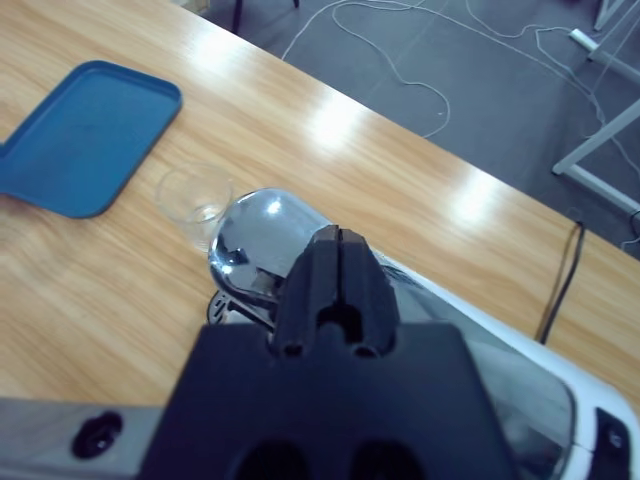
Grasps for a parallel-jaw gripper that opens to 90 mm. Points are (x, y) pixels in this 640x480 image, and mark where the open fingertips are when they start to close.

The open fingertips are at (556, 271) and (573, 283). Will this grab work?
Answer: Yes

